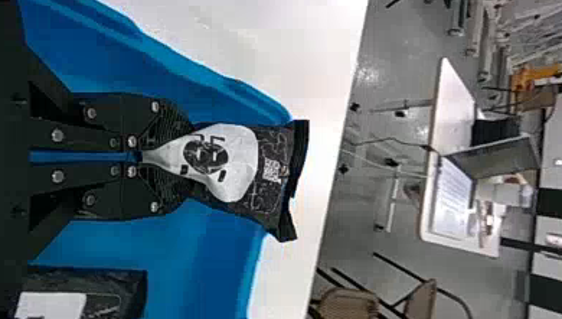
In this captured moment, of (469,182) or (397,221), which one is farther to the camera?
(397,221)

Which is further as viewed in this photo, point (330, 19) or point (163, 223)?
point (330, 19)

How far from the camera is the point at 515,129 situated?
114.2cm

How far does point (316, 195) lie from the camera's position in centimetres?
46.0

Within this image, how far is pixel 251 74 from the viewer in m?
0.37

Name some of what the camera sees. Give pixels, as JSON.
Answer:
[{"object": "white label", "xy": [229, 159]}]

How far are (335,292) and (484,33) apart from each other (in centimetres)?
405.8

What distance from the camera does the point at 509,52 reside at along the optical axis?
14.420 ft

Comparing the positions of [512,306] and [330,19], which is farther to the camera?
[512,306]

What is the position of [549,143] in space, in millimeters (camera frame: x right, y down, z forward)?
(6147, -364, 6885)

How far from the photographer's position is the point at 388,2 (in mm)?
2119

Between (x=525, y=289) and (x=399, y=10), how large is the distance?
301.48 inches

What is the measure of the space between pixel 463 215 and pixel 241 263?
114.0 centimetres

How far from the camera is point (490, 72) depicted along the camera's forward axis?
12.959ft

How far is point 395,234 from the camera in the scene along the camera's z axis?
235.3cm

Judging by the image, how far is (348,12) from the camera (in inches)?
19.47

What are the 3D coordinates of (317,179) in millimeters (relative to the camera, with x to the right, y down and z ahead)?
(54, 29, 460)

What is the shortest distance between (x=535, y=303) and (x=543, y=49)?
18.518ft
